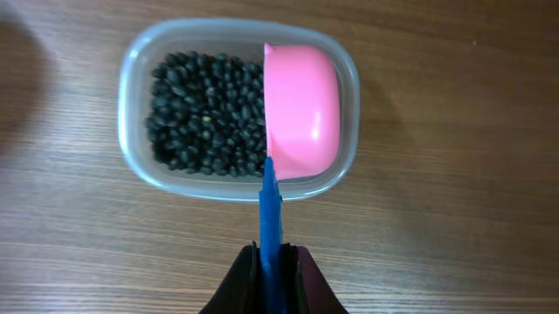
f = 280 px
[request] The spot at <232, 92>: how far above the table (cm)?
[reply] Its height is 4.0 centimetres.
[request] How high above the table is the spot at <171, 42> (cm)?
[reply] Its height is 6.6 centimetres.
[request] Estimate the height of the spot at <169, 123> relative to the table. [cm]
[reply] It's 5.6 centimetres up.
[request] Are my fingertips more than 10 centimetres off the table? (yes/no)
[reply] yes
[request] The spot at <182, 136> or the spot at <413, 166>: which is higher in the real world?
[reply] The spot at <182, 136> is higher.
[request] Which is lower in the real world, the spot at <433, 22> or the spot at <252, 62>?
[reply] The spot at <433, 22> is lower.
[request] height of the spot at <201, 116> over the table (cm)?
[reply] It's 4.3 centimetres up.
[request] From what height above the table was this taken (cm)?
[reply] The camera is at 26.4 centimetres.
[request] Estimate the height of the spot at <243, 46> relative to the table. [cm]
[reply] It's 5.7 centimetres up.
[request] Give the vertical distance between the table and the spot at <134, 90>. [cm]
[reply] It's 7.1 centimetres up.
